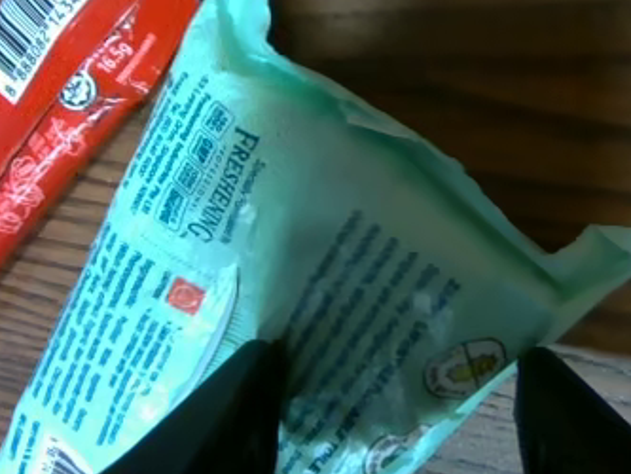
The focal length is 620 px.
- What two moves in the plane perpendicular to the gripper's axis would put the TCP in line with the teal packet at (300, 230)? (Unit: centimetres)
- left 1.5 cm, then up 2.2 cm
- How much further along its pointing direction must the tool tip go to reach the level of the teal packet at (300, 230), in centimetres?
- 0.6 cm
